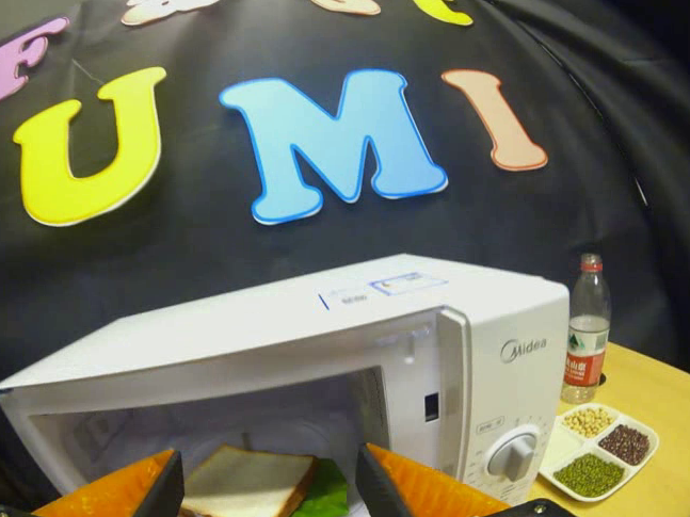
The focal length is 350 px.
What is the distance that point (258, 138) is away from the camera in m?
0.515

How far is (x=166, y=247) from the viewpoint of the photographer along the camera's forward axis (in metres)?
0.467

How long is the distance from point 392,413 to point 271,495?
13.7 cm

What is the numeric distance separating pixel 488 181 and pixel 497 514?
64.2cm

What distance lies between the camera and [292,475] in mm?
232

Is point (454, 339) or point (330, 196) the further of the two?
point (330, 196)

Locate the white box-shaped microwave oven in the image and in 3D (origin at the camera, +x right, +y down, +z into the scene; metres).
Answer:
(326, 348), at (-0.008, 0.052, 0.171)

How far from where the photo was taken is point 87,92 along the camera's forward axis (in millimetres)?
442

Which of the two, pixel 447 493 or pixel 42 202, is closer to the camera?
pixel 447 493

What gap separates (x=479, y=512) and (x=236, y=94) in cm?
64.2

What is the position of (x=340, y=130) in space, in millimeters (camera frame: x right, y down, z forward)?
(4, -248, 550)

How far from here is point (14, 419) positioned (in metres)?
0.126

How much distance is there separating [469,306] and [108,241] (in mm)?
512

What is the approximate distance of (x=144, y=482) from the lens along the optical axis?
8.4cm

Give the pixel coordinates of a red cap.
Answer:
(592, 264)

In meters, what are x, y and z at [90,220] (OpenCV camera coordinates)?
(-0.397, -0.089, 0.435)

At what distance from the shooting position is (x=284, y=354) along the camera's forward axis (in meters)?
0.166

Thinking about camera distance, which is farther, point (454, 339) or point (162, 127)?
point (162, 127)

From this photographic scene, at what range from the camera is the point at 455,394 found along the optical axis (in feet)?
0.554
